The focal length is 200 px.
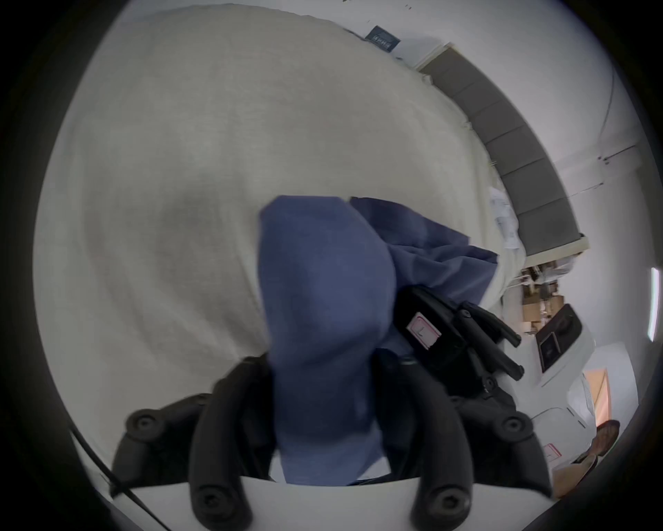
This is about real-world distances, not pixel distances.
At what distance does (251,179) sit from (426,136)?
0.348 meters

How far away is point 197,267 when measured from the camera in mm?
93

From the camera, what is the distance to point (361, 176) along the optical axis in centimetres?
17.7

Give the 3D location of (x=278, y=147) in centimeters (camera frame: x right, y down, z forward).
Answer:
(-4.4, -9.7, 13.6)

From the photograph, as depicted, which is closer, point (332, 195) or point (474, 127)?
point (332, 195)

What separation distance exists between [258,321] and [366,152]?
0.196 metres

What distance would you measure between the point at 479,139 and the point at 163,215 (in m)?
0.976

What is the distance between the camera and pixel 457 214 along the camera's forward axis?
275mm

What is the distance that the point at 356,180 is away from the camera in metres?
0.172

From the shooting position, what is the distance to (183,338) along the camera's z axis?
0.271 ft

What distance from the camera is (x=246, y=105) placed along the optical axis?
12.7cm

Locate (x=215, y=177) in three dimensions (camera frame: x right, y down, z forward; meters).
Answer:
(-0.077, -0.059, 0.106)

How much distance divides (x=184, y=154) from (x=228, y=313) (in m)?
0.114

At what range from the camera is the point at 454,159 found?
13.47 inches

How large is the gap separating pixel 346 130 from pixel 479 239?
0.320 m

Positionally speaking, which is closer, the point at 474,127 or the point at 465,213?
the point at 465,213

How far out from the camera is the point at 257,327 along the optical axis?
4.16 inches

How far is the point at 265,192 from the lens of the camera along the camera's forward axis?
12.3cm

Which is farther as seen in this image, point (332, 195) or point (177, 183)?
point (332, 195)

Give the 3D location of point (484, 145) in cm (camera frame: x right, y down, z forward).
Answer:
(63.6, -50.5, 54.5)

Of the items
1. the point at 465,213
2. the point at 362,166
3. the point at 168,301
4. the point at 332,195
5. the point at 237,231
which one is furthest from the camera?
the point at 465,213

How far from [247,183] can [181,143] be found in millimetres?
66

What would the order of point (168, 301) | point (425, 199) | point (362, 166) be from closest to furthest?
point (168, 301) < point (362, 166) < point (425, 199)
